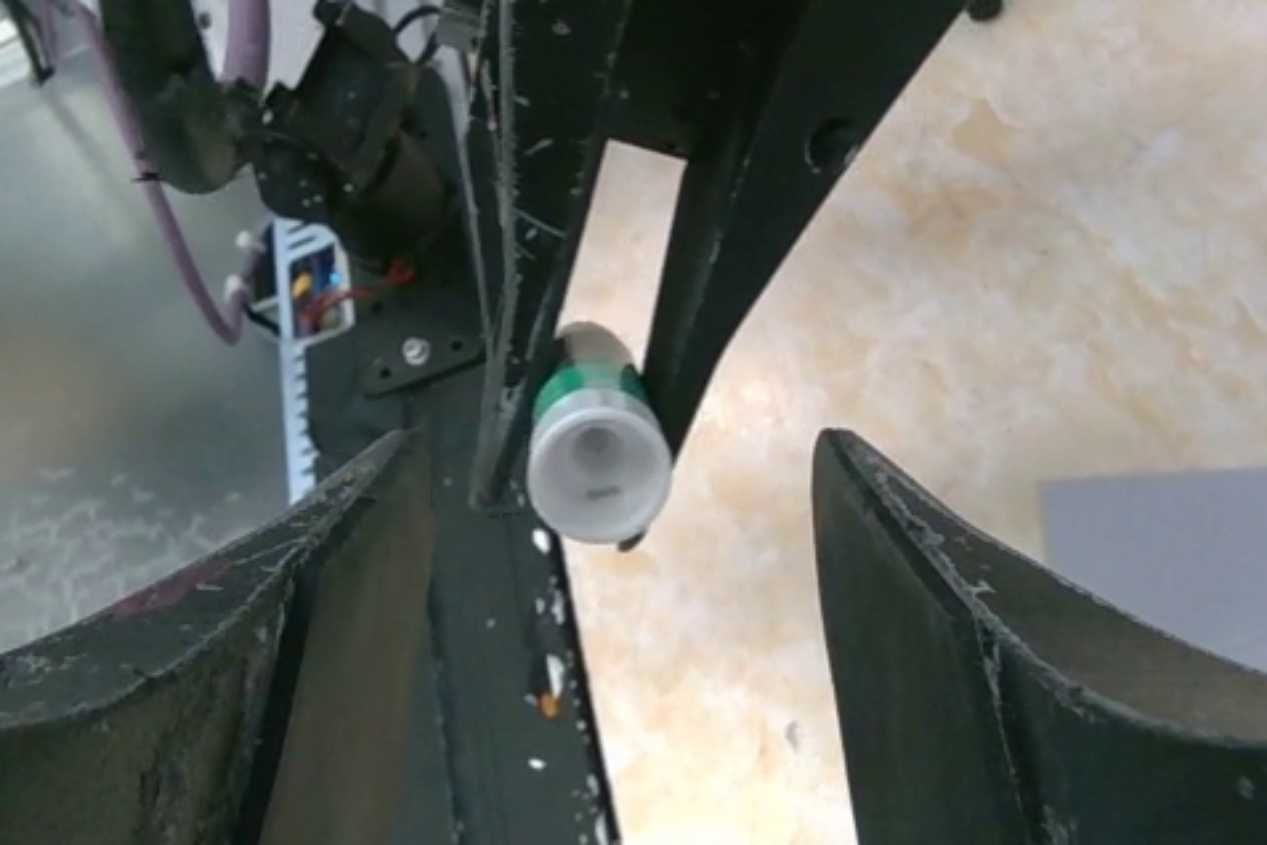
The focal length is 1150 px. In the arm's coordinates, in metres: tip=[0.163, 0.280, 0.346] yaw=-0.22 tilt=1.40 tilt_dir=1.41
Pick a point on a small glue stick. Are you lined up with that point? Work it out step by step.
Small glue stick: at (598, 461)
Spot straight below the gripper: (638, 482)
Offset right in the picture ≈ -0.005 m
Offset up in the picture ≈ 0.003 m
Picture right, in the arm's axes = (cos(yaw), sin(yaw)) = (cos(-0.22), sin(-0.22)) = (0.976, -0.218)
Picture up, in the arm's axes = (-sin(yaw), cos(yaw)) = (0.218, 0.976)
Move = offset right × picture right + offset up × picture up = -0.005 × (0.976, -0.218) + 0.003 × (0.218, 0.976) = (-0.004, 0.004) m
New position = tip + move = (0.163, 0.280) + (-0.004, 0.004) = (0.159, 0.284) m
Length of the move = √((-0.004)² + 0.004²) = 0.006 m
Lined up (within 0.02 m)? 0.006 < 0.02, so yes
